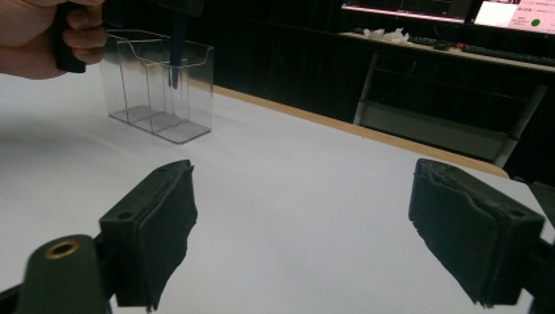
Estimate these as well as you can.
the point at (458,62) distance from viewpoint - 94 cm
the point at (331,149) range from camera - 36 cm
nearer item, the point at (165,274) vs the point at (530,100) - the point at (165,274)
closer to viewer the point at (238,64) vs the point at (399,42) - the point at (399,42)
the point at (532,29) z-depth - 123 cm
